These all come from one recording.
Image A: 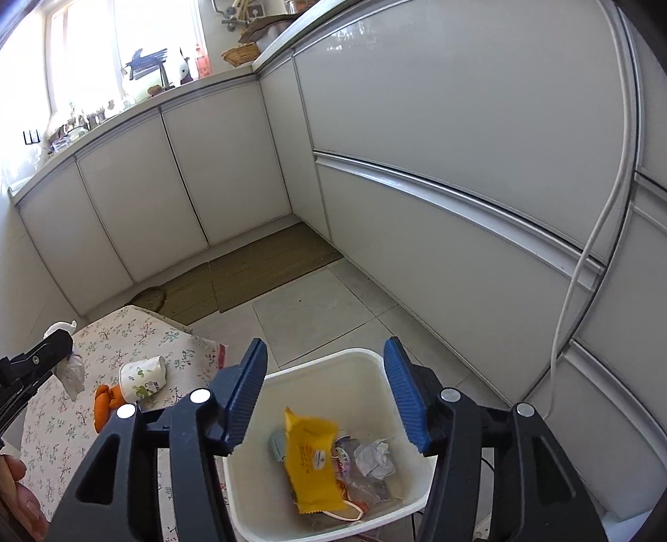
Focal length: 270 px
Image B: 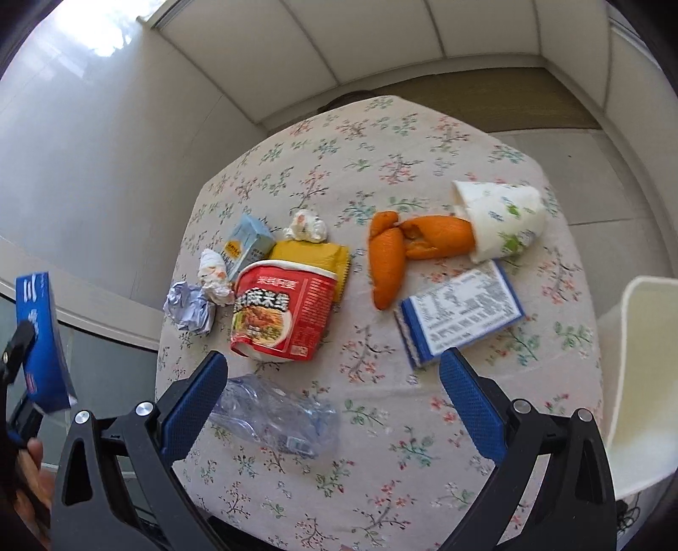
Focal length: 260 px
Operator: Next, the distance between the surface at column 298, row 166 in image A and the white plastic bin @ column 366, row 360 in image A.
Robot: roughly 73.4 cm
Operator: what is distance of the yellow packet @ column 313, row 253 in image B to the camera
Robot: roughly 28.4 cm
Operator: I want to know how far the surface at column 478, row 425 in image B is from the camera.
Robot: roughly 6.9 cm
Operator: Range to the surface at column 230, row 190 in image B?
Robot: roughly 42.9 cm
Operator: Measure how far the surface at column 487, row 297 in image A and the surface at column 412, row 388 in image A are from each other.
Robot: roughly 35.3 cm
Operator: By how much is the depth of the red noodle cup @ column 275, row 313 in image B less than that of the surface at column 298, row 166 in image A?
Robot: 63.7 cm
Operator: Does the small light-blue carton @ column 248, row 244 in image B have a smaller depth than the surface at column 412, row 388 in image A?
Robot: nope
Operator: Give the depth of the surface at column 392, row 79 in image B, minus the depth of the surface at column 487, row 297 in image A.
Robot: 36.4 cm
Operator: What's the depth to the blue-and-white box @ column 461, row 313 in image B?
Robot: roughly 19.0 cm
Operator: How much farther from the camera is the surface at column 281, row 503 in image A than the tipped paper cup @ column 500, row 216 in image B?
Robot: 10.7 cm
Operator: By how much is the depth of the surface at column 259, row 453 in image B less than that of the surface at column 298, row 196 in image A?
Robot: 77.7 cm
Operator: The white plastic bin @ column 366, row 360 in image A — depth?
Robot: roughly 33.3 cm
